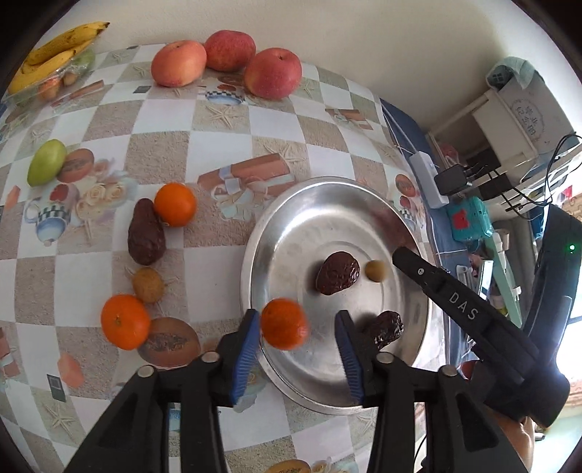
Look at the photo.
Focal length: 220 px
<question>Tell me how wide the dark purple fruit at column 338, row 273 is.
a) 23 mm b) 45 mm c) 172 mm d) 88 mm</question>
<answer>b</answer>
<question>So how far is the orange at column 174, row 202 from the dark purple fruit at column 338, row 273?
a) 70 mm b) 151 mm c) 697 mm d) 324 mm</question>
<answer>b</answer>
